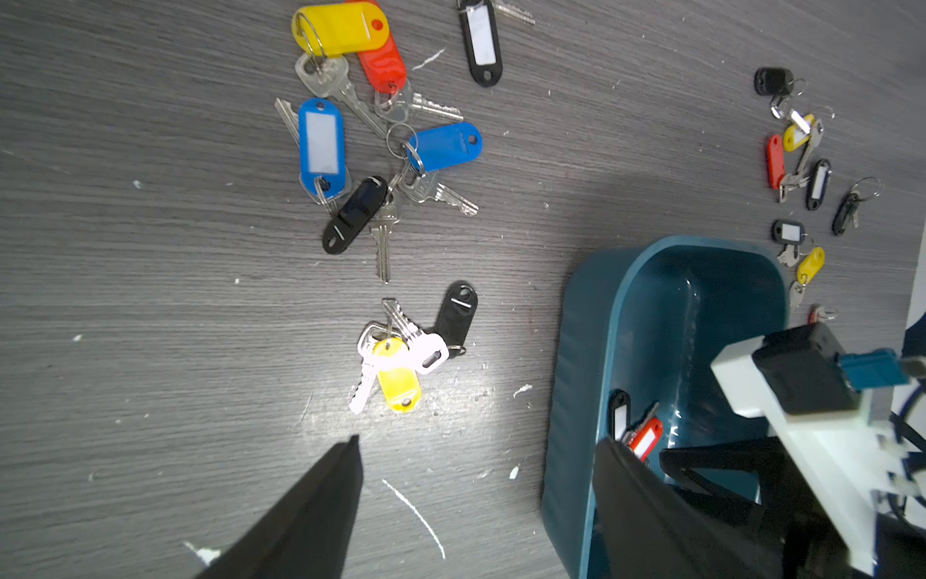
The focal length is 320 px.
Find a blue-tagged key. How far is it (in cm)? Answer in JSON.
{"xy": [451, 143], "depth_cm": 19.9}
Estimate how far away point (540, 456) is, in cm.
25.1
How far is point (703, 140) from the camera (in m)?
0.28
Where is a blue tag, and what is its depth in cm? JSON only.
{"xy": [320, 115], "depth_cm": 17.3}
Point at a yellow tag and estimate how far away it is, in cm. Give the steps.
Location: (352, 27)
Edge pixels: (293, 34), (388, 25)
Span in pixels = √((388 − 293)² + (34 − 25)²) = 95 px
Actual span ≈ 4.9 cm
Distance from the camera = focal length × actual span ÷ span in pixels = 320 × 4.9 ÷ 95 = 16.5 cm
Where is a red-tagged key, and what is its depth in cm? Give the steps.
Location: (384, 65)
Edge pixels: (366, 75), (401, 58)
Span in pixels = √((401 − 366)² + (75 − 58)²) = 39 px
Actual span ≈ 2.2 cm
Distance from the camera = focal length × actual span ÷ span in pixels = 320 × 2.2 ÷ 39 = 18.1 cm
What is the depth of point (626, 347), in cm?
26.5
